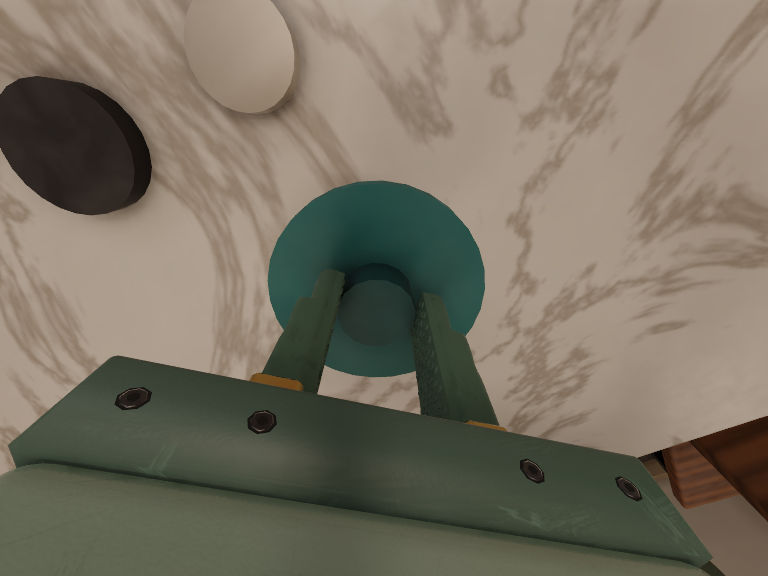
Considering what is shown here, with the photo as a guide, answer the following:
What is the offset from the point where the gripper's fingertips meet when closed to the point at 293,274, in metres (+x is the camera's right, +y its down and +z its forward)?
(-0.042, -0.012, 0.007)

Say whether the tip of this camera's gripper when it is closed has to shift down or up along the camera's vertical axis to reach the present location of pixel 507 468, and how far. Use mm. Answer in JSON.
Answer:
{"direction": "down", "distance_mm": 28}

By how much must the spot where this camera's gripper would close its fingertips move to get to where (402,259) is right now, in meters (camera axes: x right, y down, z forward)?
(0.011, -0.020, 0.004)

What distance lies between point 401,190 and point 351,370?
0.344 feet

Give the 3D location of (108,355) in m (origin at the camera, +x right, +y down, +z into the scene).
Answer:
(-0.312, 0.077, 0.368)

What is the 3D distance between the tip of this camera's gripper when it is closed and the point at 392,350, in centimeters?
4.2

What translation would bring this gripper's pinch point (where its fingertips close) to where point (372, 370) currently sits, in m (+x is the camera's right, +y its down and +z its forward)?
(-0.004, 0.042, 0.036)

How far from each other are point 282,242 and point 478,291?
99mm

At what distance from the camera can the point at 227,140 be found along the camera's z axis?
0.27 m

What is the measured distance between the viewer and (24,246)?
310mm

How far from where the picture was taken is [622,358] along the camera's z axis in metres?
0.38

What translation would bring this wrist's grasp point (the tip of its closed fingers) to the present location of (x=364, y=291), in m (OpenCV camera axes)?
(-0.006, -0.004, -0.010)

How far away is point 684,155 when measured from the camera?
28.0 centimetres

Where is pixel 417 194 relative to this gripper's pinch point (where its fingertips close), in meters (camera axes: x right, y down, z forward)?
(0.017, -0.047, -0.010)

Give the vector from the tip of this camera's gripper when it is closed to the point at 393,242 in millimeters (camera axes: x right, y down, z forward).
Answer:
(7, -27, 0)

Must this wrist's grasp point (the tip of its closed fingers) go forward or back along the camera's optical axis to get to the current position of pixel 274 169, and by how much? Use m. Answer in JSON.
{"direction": "forward", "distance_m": 0.129}

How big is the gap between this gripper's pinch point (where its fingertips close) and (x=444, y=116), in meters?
0.19

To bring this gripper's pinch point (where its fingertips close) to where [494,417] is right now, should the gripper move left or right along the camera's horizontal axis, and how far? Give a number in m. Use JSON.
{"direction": "right", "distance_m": 0.033}

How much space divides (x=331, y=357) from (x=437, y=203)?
0.10 meters

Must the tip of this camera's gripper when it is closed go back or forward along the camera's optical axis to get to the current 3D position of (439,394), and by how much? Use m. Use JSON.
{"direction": "back", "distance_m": 0.055}
